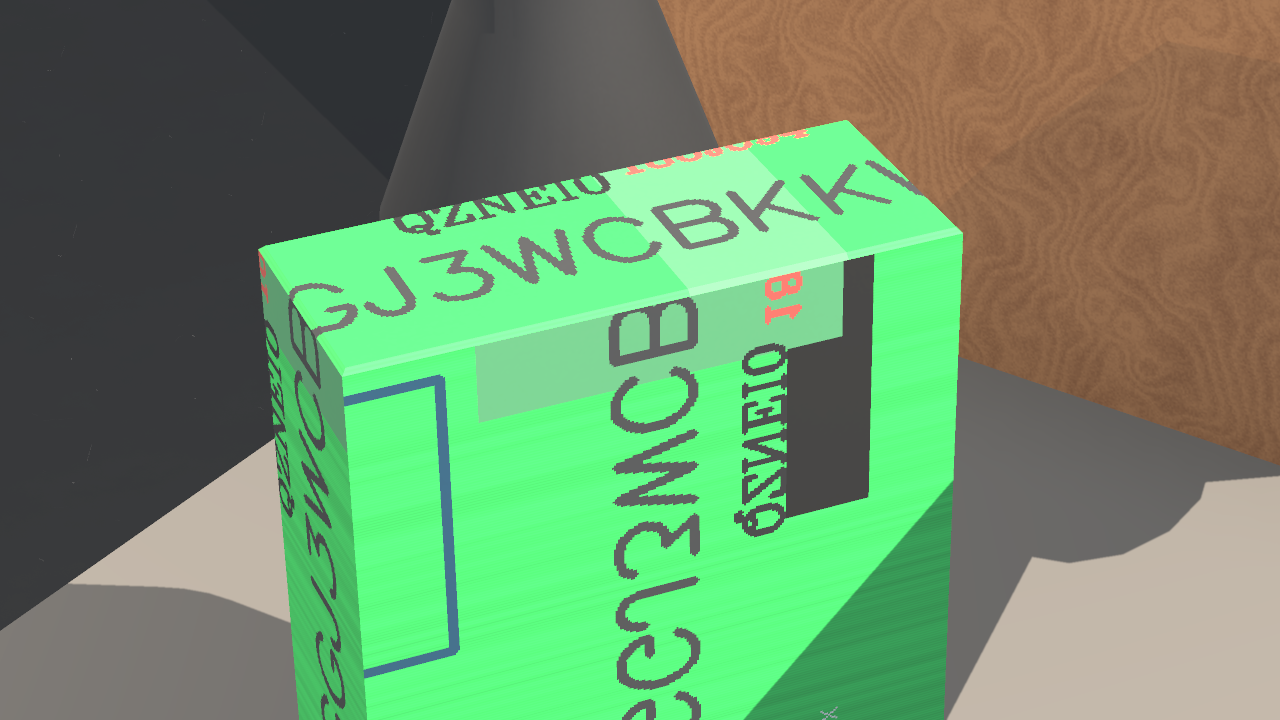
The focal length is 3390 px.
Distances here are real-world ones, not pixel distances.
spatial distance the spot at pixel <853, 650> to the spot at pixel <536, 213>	8.3 cm
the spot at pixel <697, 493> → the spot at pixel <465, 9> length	9.9 cm
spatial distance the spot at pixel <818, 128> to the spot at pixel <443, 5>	209.6 cm
